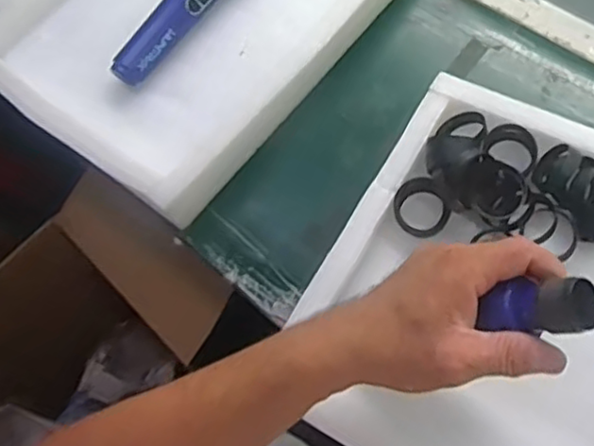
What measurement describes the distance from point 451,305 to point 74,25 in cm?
49.9

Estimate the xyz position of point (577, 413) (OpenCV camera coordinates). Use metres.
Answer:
(0.195, 0.131, 0.443)

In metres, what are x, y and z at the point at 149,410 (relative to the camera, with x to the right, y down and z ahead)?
(-0.079, 0.103, 0.407)

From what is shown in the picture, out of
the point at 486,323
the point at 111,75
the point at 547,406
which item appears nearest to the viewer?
the point at 486,323

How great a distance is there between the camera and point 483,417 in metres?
0.46

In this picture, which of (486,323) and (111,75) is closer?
(486,323)

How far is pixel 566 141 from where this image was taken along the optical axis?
48.4 centimetres

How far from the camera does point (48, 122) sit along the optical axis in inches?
24.28

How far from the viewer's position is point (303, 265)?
0.54 metres

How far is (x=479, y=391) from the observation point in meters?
0.46

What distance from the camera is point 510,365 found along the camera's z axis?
0.34 metres

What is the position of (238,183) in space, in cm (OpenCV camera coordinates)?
(-4.8, -3.7, 58.8)

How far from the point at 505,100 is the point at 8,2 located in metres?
0.49

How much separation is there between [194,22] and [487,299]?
0.40 metres

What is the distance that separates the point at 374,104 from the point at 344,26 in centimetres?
7.6

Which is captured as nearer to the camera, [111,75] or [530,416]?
[530,416]

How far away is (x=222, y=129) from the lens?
55.4 cm

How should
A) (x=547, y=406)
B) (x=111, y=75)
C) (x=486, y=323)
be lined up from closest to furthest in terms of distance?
(x=486, y=323) → (x=547, y=406) → (x=111, y=75)

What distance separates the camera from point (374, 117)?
0.57 meters

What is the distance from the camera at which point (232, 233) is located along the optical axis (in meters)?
0.57

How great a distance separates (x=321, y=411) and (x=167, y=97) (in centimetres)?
31.4

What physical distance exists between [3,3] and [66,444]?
45.0 cm
